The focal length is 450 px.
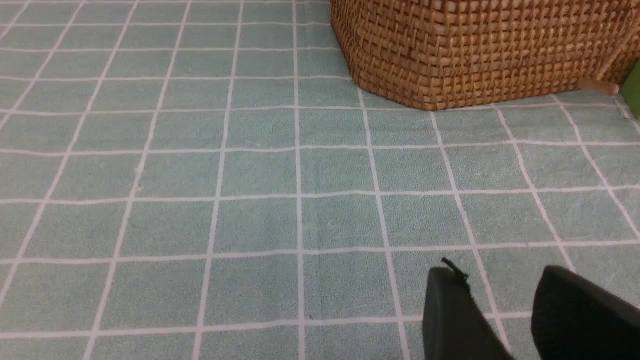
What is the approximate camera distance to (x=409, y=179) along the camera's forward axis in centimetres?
28.4

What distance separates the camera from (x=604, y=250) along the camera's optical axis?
0.825 ft

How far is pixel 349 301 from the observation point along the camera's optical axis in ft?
0.741

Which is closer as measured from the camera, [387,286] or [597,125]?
[387,286]

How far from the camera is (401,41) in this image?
30.2cm

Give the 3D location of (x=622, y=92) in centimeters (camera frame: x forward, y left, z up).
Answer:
(35.3, -23.4, 7.3)

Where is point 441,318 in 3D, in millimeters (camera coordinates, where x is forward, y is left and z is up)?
(90, -23, -26)

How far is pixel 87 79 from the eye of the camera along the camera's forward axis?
345 millimetres

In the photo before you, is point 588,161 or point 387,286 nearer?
point 387,286

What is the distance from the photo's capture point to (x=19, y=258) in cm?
23.6

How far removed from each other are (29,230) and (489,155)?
11.04 inches

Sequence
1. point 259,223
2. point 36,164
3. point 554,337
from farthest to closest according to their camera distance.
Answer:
point 36,164, point 259,223, point 554,337

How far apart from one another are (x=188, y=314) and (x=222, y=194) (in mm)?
78

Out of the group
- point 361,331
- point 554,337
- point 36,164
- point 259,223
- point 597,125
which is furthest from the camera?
point 597,125

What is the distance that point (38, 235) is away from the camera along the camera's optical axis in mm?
246

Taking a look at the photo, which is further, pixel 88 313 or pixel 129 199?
pixel 129 199

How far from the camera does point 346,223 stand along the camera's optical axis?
0.849ft

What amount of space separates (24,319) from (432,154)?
0.246m

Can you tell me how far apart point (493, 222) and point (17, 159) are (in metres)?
0.294

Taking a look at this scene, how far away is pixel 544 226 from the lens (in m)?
0.262

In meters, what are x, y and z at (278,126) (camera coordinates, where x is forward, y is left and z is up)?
(0.315, 0.031, 0.041)

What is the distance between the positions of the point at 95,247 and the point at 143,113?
0.114 m

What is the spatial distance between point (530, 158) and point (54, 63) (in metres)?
0.363
